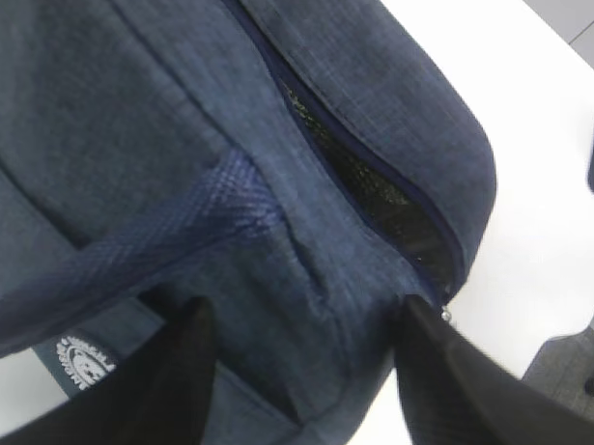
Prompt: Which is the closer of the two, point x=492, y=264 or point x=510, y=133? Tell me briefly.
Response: Point x=492, y=264, I think.

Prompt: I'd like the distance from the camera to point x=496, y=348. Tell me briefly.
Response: Close to 36.1 cm.

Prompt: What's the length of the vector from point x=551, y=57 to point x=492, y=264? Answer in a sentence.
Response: My estimate is 37.7 cm.

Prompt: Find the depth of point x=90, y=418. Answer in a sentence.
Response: The camera is 7.0 cm from point x=90, y=418.

